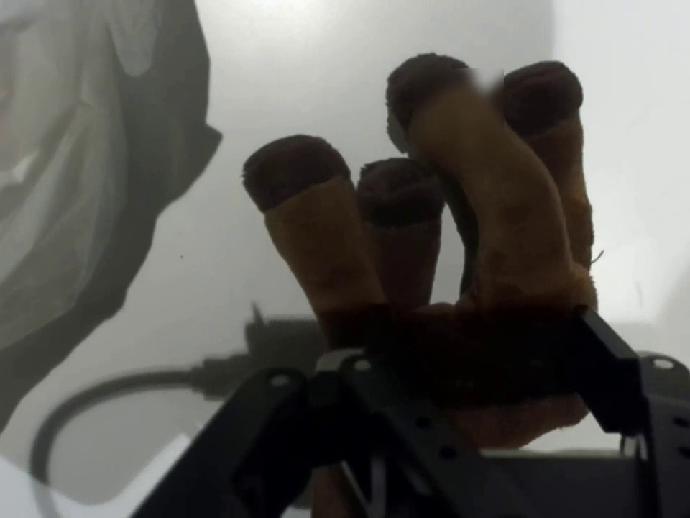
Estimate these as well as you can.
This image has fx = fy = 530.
### How far away from the viewer does the side linkages at (689, 432) sit?
0.088m

### Camera distance of pixel (226, 351)?
0.204m

### Estimate the camera's range to pixel (504, 170).
0.132m

